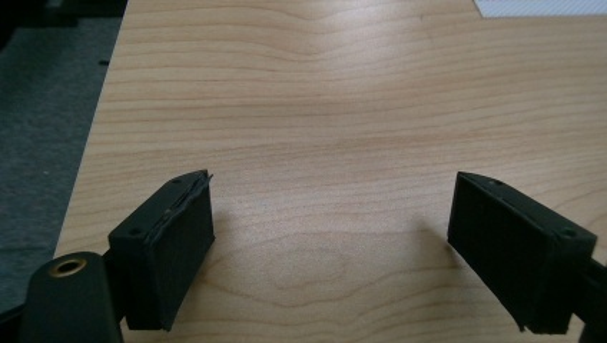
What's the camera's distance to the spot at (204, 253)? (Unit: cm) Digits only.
9.6
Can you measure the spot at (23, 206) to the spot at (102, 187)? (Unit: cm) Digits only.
86.9
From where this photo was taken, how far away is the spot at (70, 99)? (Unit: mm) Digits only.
884
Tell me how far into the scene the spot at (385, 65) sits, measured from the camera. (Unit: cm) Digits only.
14.0
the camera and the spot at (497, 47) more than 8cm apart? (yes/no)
Yes.
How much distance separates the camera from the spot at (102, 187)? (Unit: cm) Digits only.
11.1
